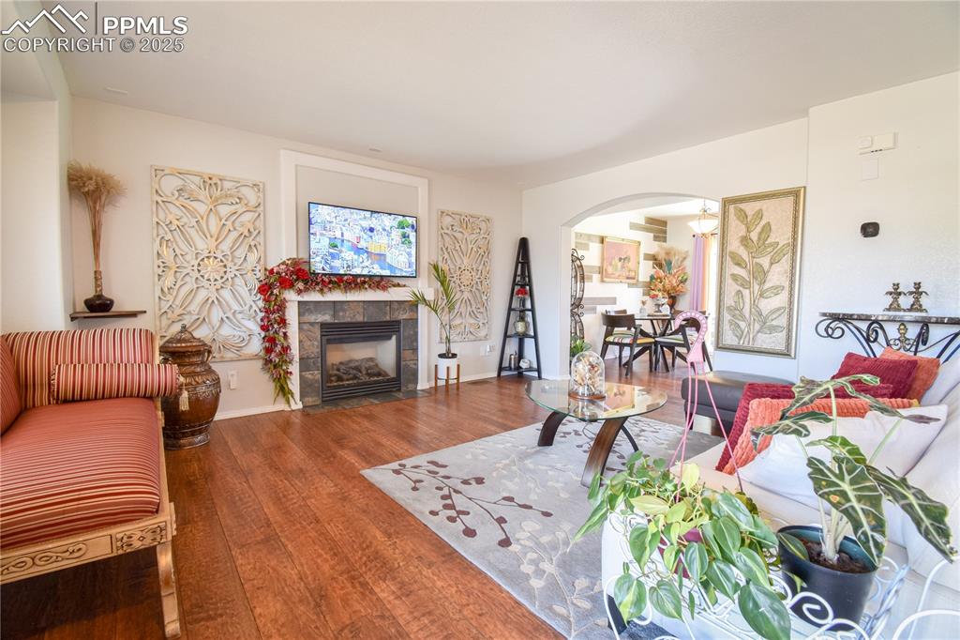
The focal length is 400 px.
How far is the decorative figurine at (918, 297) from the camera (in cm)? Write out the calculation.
Edge pixels: (919, 281), (916, 312)
Real size ≈ 19.5 cm
Size in pixels = √((919 − 916)² + (312 − 281)²) = 31 px
Distance = focal length × real size / size in pixels = 400 × 19.5 / 31 = 251.6 cm
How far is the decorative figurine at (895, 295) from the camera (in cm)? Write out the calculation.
Edge pixels: (894, 282), (894, 311)
Real size ≈ 19.0 cm
Size in pixels = 311 − 282 = 29 px
Distance = focal length × real size / size in pixels = 400 × 19.0 / 29 = 262.1 cm
